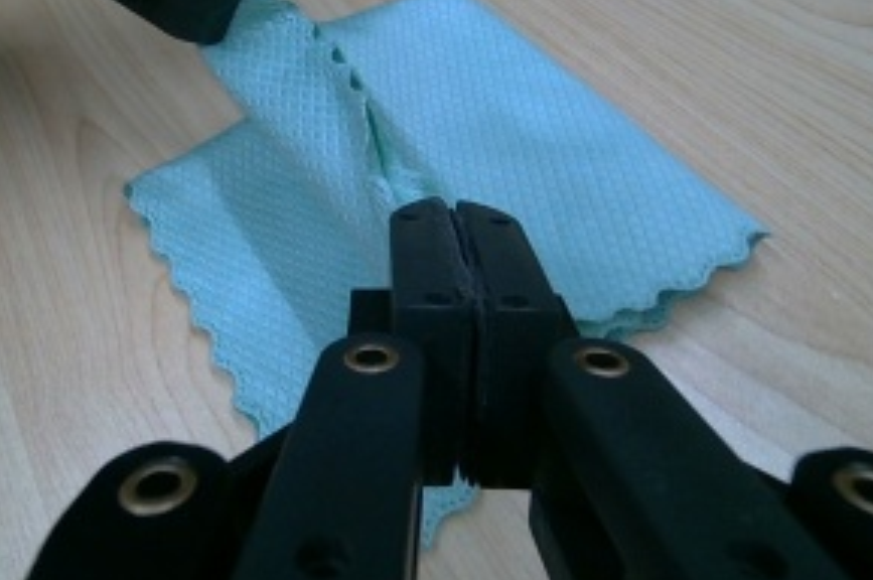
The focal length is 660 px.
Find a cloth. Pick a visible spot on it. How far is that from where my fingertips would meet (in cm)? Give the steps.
Where the fingertips would meet: at (446, 273), depth ≈ 11.2 cm
Cloth: at (512, 131), depth ≈ 19.3 cm
Ahead = object depth − fingertip depth = 19.3 − 11.2 = 8.1 cm
Right of the fingertips ≈ 2.6 cm
Down from the fingertips ≈ -3.7 cm
Distance = √(ahead² + right² + down²) = √(8.1² + 2.6² + (-3.7)²) = 9.3 cm
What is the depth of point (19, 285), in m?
0.184
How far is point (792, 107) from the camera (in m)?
0.188
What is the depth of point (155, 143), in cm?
21.0
